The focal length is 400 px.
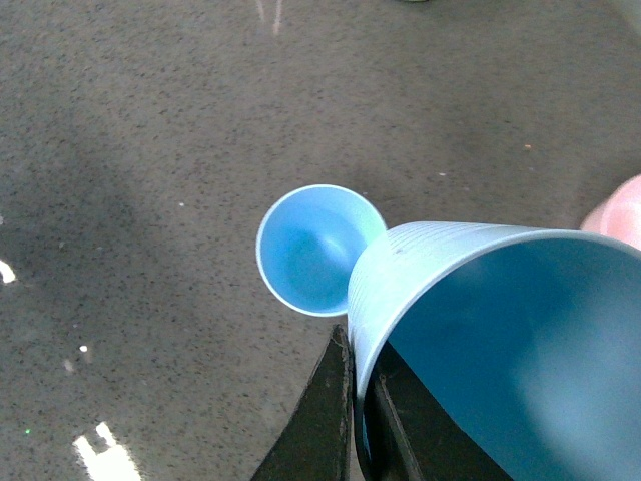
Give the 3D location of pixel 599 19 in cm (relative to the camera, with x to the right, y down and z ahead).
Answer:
(26.6, -21.5, 37.8)

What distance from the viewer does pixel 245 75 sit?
334 mm

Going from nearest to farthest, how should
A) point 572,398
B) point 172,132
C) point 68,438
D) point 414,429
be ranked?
point 414,429
point 572,398
point 68,438
point 172,132

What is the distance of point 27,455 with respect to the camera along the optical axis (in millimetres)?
263

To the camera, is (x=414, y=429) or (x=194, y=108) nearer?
(x=414, y=429)

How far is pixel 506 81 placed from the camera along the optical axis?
354 mm

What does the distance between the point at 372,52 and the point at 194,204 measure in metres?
0.203

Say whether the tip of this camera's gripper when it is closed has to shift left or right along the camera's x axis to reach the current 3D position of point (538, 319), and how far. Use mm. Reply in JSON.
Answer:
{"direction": "right", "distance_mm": 67}

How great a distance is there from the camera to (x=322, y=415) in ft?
0.223

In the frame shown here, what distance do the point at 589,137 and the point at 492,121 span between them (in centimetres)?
8.9

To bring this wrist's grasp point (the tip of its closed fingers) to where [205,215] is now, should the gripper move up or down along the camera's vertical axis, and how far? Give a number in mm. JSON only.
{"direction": "up", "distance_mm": 45}

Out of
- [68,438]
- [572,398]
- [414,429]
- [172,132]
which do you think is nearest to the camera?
[414,429]

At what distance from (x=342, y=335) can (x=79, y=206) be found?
284mm

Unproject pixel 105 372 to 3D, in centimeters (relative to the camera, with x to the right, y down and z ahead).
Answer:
(-15.1, 8.9, 27.8)

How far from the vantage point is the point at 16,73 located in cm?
31.8

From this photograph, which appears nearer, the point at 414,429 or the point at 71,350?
the point at 414,429

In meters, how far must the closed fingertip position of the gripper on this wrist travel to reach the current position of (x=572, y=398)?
0.078

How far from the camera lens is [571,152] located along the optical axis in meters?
0.344

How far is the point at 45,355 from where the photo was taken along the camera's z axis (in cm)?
27.7

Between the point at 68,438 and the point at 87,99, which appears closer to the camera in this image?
the point at 68,438

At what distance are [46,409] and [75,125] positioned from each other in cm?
21.1

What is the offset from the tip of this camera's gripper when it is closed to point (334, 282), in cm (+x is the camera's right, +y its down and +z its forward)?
(0.2, 0.5, 20.0)

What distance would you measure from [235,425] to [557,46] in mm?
427

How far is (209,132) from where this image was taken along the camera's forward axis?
1.052ft

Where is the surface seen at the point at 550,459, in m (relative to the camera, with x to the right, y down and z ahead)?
(0.070, 0.065, 0.120)

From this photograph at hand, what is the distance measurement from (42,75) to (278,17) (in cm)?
20.1

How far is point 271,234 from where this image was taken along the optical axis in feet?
0.803
